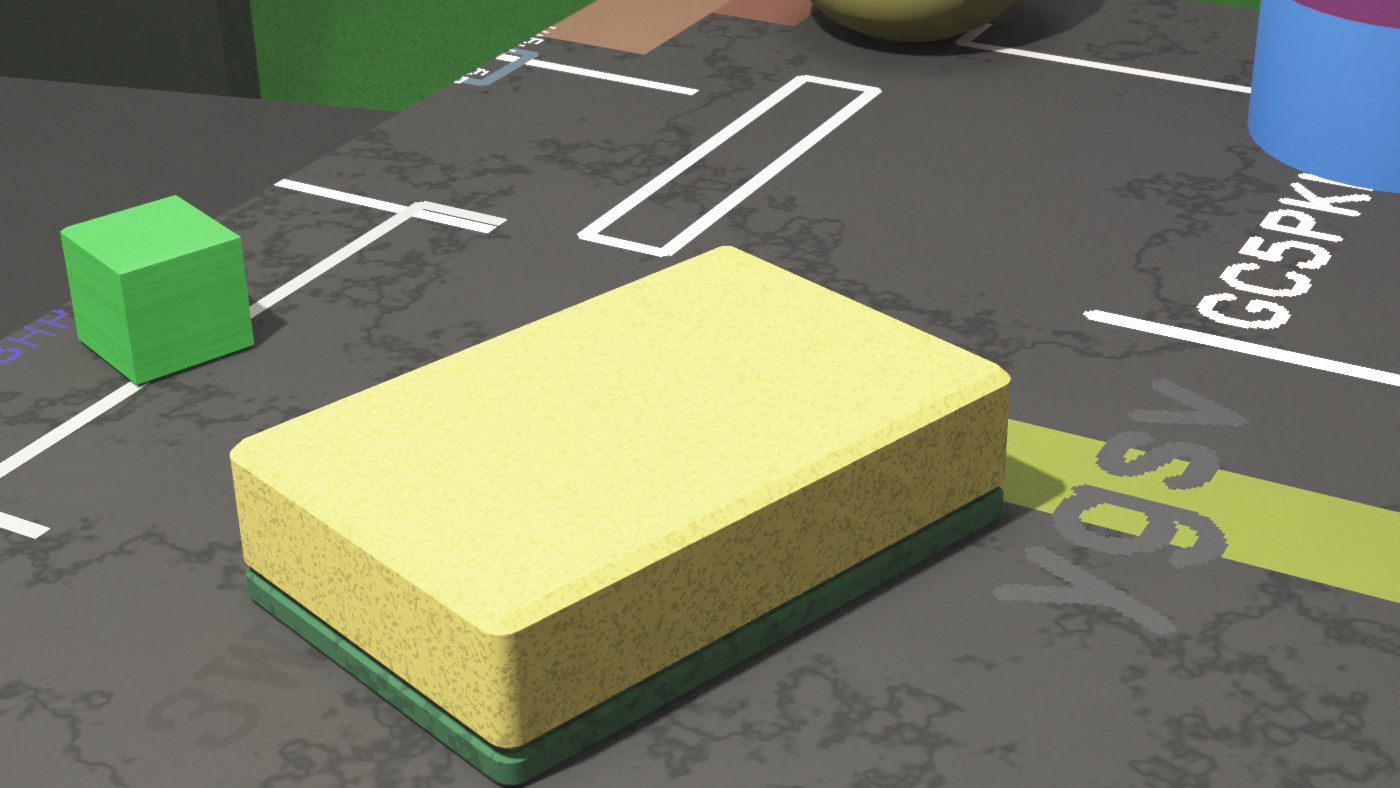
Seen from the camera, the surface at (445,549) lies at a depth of 34 cm.
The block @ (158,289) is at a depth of 44 cm.
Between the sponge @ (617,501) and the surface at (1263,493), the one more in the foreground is the sponge @ (617,501).
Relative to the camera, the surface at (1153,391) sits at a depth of 44 cm.
